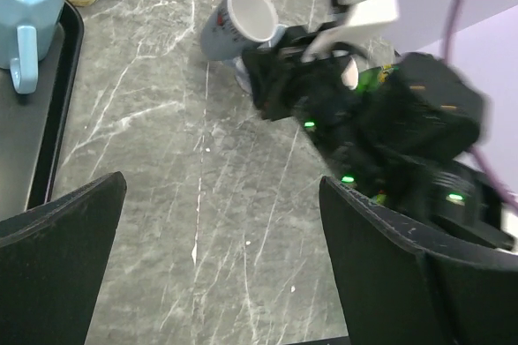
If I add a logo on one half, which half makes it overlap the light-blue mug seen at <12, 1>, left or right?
left

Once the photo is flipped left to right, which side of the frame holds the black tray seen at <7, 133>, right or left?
right

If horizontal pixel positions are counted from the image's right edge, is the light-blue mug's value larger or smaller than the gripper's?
larger

